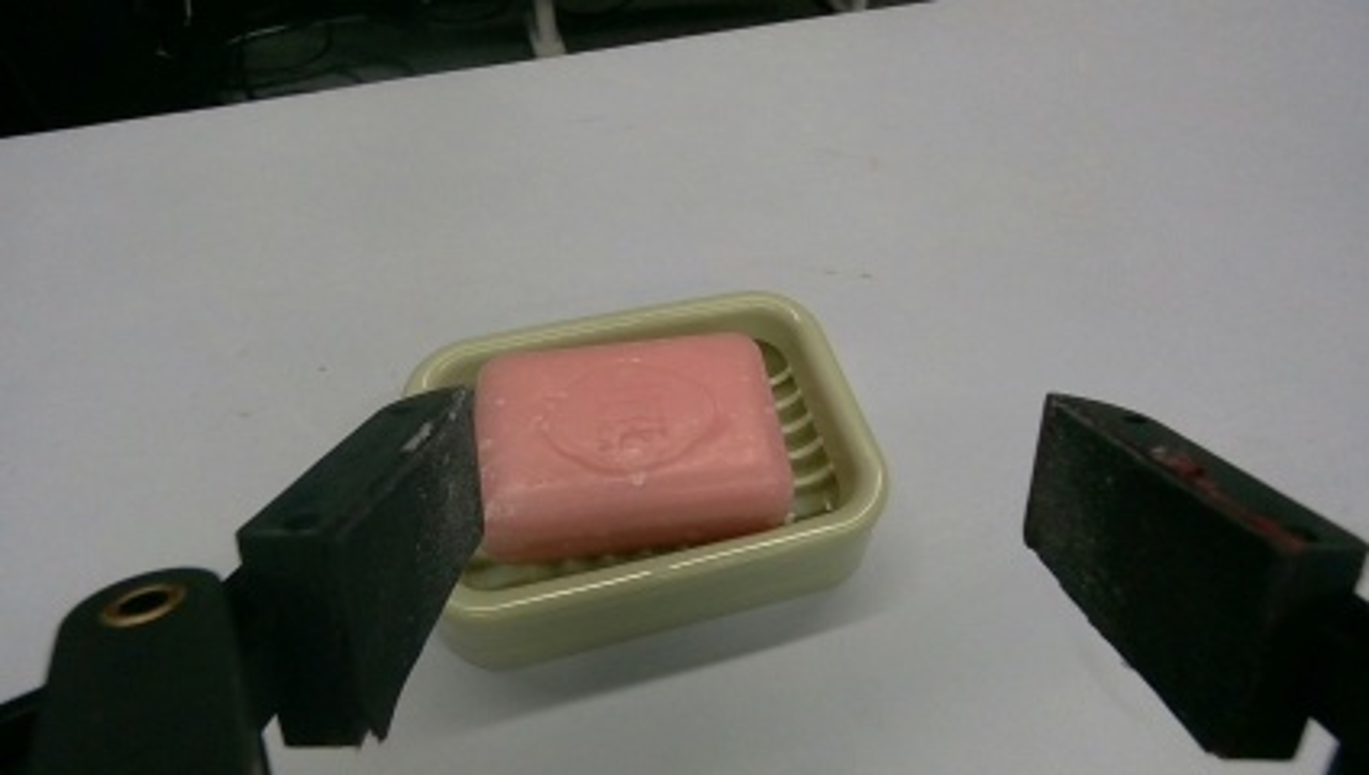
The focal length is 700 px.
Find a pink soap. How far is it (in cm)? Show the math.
Pixel: (634, 460)
Edges: (621, 343), (641, 548)
Size in pixels = sqrt((641 - 621)^2 + (548 - 343)^2) = 206 px
Physical size: about 5.4 cm
Depth = focal length * physical size / size in pixels = 700 * 5.4 / 206 = 18.3 cm
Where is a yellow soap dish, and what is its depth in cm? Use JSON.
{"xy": [531, 615], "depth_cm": 16.1}
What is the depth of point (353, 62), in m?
1.414
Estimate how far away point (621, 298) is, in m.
0.257
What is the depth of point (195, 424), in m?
0.220
